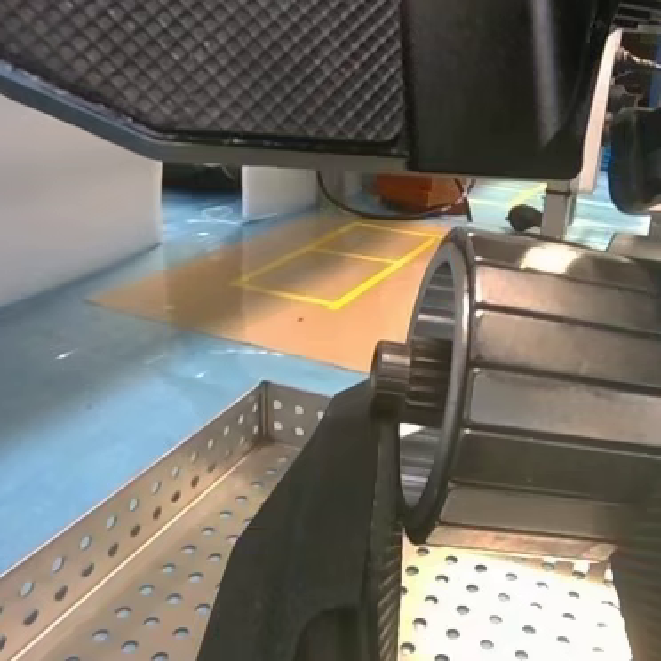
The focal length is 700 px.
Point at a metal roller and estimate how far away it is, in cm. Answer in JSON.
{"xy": [537, 409], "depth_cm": 7.0}
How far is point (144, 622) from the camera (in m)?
0.283
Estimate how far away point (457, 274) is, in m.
0.079
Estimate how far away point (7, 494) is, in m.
0.347
